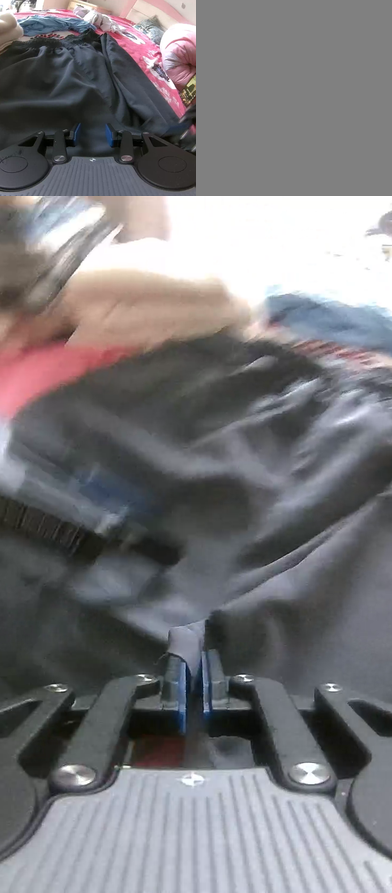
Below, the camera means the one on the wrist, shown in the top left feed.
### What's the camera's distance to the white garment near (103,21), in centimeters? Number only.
51.7

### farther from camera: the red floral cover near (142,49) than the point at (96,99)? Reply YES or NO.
YES.

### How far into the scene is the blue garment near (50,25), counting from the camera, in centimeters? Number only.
31.3

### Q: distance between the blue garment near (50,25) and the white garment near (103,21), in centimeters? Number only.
32.6

